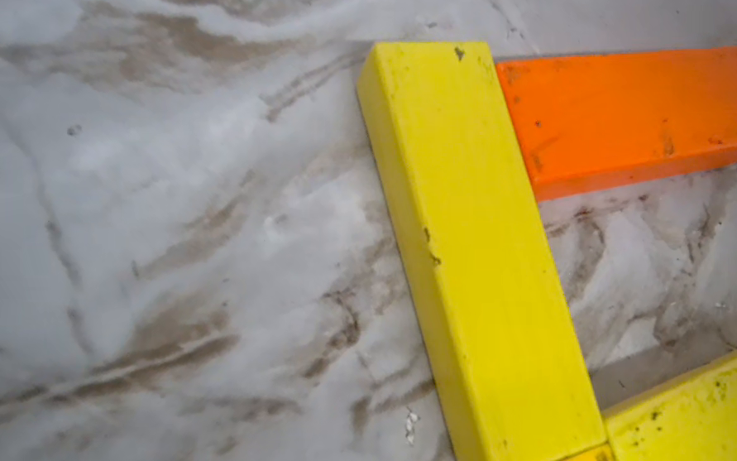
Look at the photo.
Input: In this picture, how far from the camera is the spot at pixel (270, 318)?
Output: 11.1 cm
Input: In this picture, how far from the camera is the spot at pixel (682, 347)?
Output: 14.1 cm
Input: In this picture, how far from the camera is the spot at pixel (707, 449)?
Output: 11.5 cm
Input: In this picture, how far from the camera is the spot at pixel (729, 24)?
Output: 19.4 cm
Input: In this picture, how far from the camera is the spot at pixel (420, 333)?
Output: 12.0 cm
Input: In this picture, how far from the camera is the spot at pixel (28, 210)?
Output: 10.6 cm
